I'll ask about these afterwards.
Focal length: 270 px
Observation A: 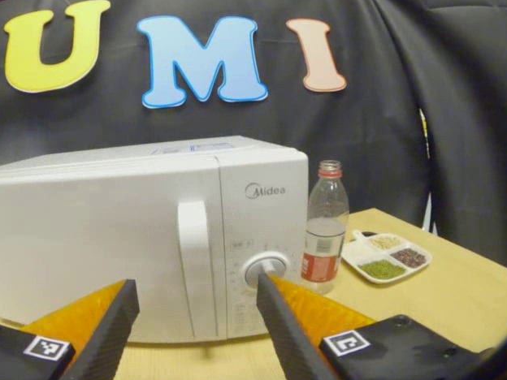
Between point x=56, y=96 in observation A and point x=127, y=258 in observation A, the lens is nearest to point x=127, y=258 in observation A.
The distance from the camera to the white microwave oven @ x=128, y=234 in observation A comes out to 19.9 cm.
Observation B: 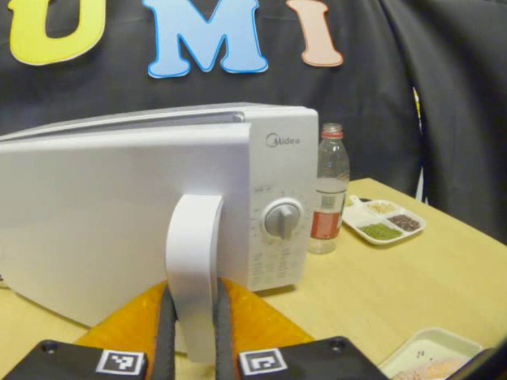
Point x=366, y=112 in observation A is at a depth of 77.1 cm.
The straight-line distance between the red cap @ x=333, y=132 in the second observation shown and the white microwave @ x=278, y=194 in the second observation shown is 16.3 cm.
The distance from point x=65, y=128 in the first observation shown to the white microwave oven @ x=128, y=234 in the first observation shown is 49.0 cm.
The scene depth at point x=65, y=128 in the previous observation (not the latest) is 48.3 cm.
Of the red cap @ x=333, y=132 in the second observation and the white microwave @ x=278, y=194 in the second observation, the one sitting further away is the red cap.
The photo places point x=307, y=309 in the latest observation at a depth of 30.8 cm.
